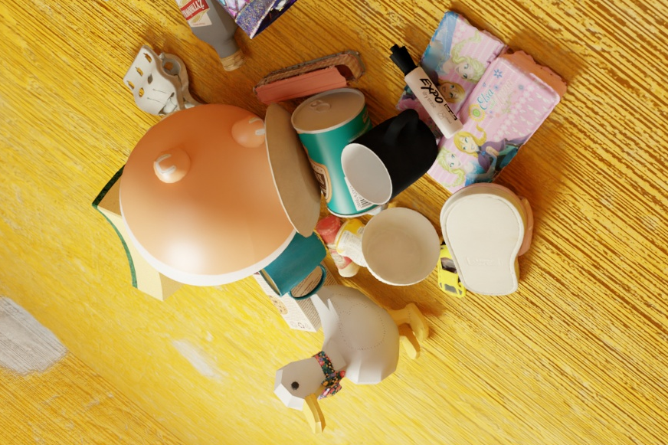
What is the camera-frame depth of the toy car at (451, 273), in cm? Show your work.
Opposite edges: (440, 246), (463, 297)
Physical size parallel to the image plane ≈ 8.3 cm
Size in the image = sqrt((463 - 440)^2 + (297 - 246)^2) = 56 px
Focal length ≈ 700 px
Depth = focal length * physical size / size in the image = 700 * 8.3 / 56 = 103.8 cm
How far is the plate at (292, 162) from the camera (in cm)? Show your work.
Opposite edges: (266, 108), (314, 228)
Physical size parallel to the image plane ≈ 17.6 cm
Size in the image = sqrt((314 - 266)^2 + (228 - 108)^2) = 129 px
Depth = focal length * physical size / size in the image = 700 * 17.6 / 129 = 95.5 cm
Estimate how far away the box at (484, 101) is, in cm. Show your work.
Opposite edges: (522, 51), (443, 188)
Physical size parallel to the image plane ≈ 18.8 cm
Size in the image = sqrt((522 - 443)^2 + (188 - 51)^2) = 158 px
Depth = focal length * physical size / size in the image = 700 * 18.8 / 158 = 83.3 cm
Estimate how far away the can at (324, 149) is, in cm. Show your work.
Opposite edges: (323, 91), (356, 216)
Physical size parallel to the image plane ≈ 17.4 cm
Size in the image = sqrt((356 - 323)^2 + (216 - 91)^2) = 129 px
Depth = focal length * physical size / size in the image = 700 * 17.4 / 129 = 94.4 cm
